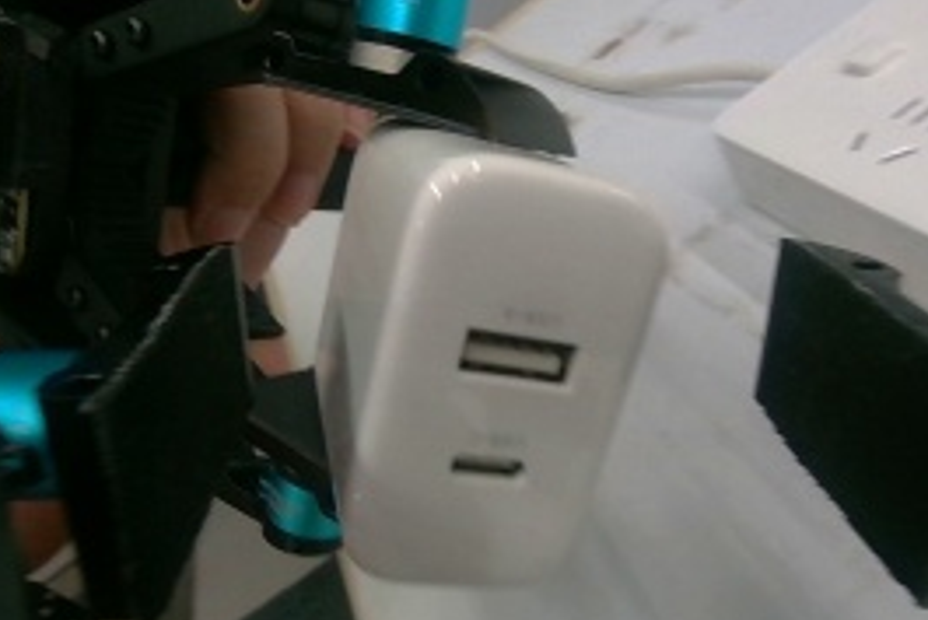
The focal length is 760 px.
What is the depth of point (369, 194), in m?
0.099
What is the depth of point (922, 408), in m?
0.081
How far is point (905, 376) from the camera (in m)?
0.084
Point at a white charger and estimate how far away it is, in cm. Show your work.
Location: (499, 267)
Endpoints: (423, 578), (524, 156)
Span in the image = sqrt((524 - 423)^2 + (578 - 156)^2) = 434 px
Real span: about 5.1 cm
Distance = focal length * real span / span in the image = 760 * 5.1 / 434 = 8.9 cm
